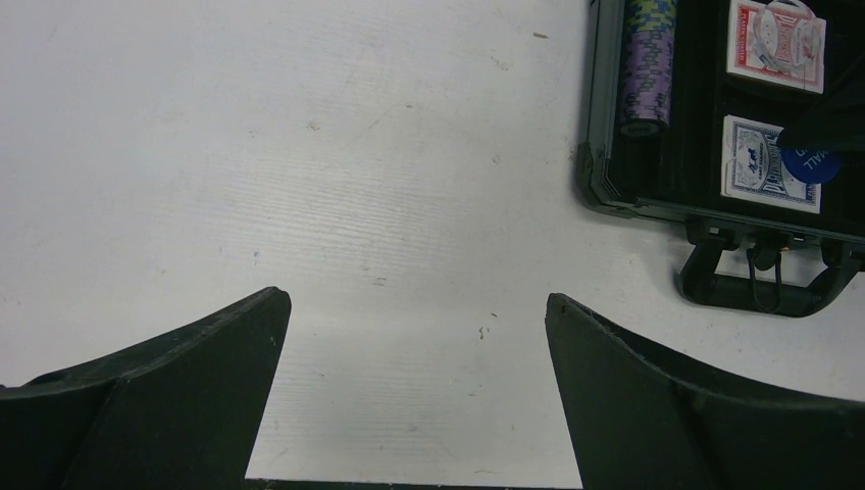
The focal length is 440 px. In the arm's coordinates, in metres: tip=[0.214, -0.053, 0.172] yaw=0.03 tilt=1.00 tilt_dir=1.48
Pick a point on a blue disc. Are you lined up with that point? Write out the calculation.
Blue disc: at (812, 165)
Going straight down, the gripper lands at: (381, 298)
Gap right in the picture ≈ 0.316 m
Gap up in the picture ≈ 0.100 m
Picture right, in the arm's axes = (cos(yaw), sin(yaw)) = (cos(0.03), sin(0.03)) = (1.000, 0.030)
Picture up, in the arm's axes = (-sin(yaw), cos(yaw)) = (-0.030, 1.000)
Move = gap right × picture right + gap up × picture up = 0.316 × (1.000, 0.030) + 0.100 × (-0.030, 1.000) = (0.313, 0.109) m
Goal = tip + move = (0.214, -0.053) + (0.313, 0.109) = (0.527, 0.056) m
Length of the move = √(0.313² + 0.109²) = 0.331 m
Lined up (within 0.02 m)? 0.331 ≥ 0.02, so no
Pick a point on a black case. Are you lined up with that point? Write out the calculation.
Black case: at (650, 178)
Going straight down, the gripper lands at: (381, 298)
Gap right in the picture ≈ 0.199 m
Gap up in the picture ≈ 0.091 m
Picture right, in the arm's axes = (cos(yaw), sin(yaw)) = (cos(0.03), sin(0.03)) = (1.000, 0.030)
Picture up, in the arm's axes = (-sin(yaw), cos(yaw)) = (-0.030, 1.000)
Move = gap right × picture right + gap up × picture up = 0.199 × (1.000, 0.030) + 0.091 × (-0.030, 1.000) = (0.196, 0.097) m
Goal = tip + move = (0.214, -0.053) + (0.196, 0.097) = (0.410, 0.044) m
Length of the move = √(0.196² + 0.097²) = 0.219 m
Lined up (within 0.02 m)? 0.219 ≥ 0.02, so no
